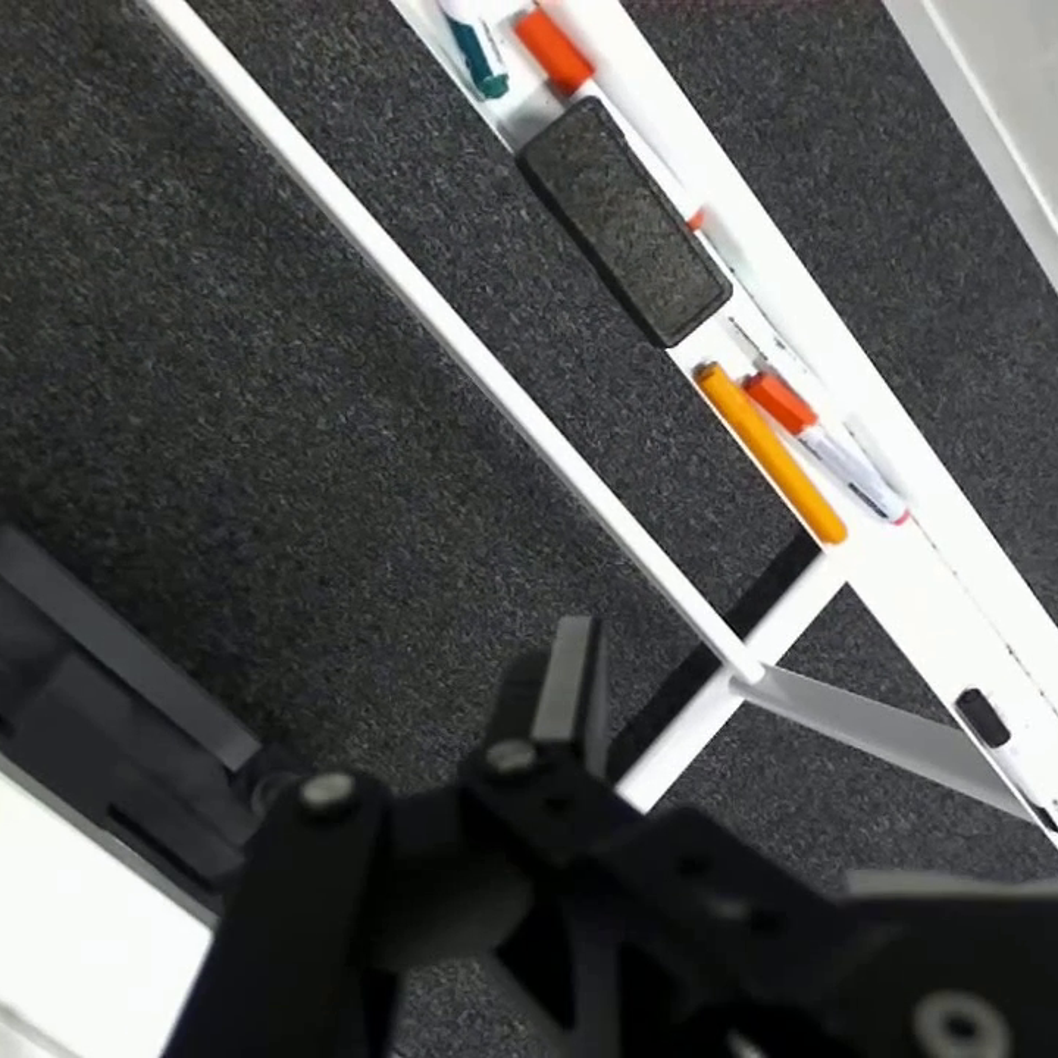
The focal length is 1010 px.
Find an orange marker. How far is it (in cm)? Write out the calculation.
Pixel: (722, 391)
Endpoints: (701, 365), (840, 542)
Size in pixels = sqrt((840 - 701)**2 + (542 - 365)**2) = 225 px
Physical size ~ 14.0 cm
Distance from the camera = focal length * physical size / size in pixels = 1010 * 14.0 / 225 = 62.8 cm
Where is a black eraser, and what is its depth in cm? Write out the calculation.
Pixel: (578, 163)
Endpoints: (551, 123), (695, 327)
Size in pixels = sqrt((695 - 551)**2 + (327 - 123)**2) = 250 px
Physical size ~ 12.4 cm
Distance from the camera = focal length * physical size / size in pixels = 1010 * 12.4 / 250 = 50.1 cm
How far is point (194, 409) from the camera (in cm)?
117.4
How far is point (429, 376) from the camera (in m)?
1.291
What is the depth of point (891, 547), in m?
0.644
